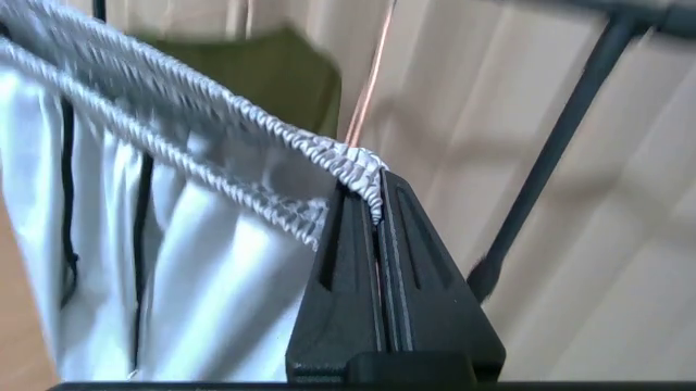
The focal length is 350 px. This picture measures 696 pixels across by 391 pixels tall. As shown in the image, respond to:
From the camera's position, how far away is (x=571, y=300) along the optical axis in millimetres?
671

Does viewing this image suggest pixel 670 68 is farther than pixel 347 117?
No

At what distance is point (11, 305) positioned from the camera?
39.43 inches

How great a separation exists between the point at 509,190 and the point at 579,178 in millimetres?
109

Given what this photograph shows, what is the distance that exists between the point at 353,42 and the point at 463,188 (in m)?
0.329

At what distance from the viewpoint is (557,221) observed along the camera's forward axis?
625mm

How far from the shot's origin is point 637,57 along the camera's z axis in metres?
0.492

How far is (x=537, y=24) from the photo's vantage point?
1.692ft

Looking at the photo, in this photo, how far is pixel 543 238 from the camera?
0.644 m

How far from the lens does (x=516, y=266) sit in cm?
68.4

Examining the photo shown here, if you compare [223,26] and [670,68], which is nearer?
[670,68]

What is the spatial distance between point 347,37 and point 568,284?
61.0 cm

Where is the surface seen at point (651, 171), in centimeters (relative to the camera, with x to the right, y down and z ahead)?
(47.3, -4.5, 54.4)

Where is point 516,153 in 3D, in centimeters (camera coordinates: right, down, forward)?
(28.9, -7.9, 60.6)

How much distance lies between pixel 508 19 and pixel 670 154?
31.9 cm

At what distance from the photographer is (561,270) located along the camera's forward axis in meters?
0.657

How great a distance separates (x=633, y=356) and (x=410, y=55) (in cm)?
70.7

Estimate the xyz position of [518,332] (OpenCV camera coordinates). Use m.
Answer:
(0.359, 0.283, 0.745)

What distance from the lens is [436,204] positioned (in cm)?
67.7

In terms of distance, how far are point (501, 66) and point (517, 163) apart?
0.167m
